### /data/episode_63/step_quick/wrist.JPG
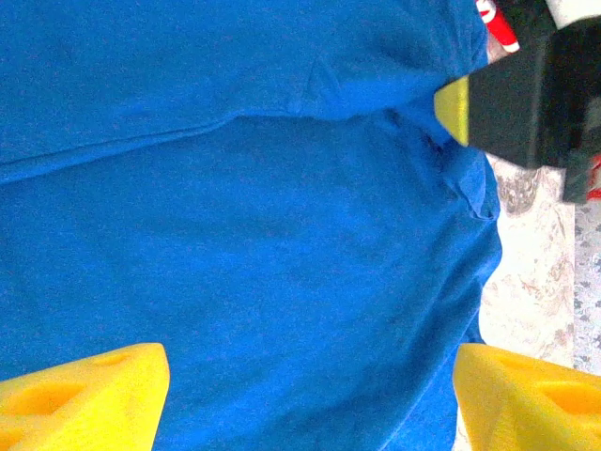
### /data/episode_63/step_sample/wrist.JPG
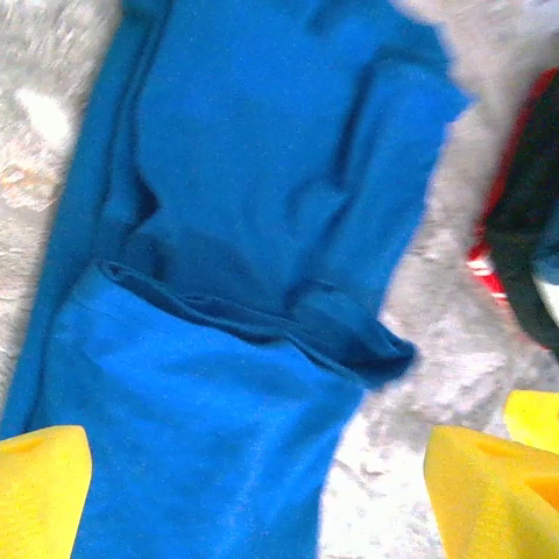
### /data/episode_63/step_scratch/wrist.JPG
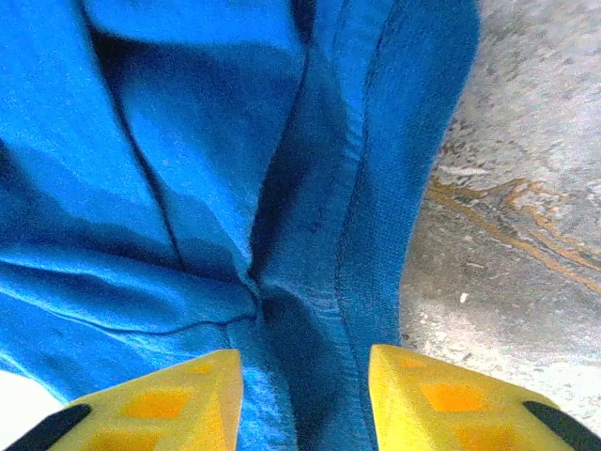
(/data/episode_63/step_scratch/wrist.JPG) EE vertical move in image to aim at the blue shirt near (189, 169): up
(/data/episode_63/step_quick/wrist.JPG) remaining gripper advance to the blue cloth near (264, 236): 9.4 cm
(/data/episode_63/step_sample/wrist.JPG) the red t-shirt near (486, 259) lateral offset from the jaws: right by 20.7 cm
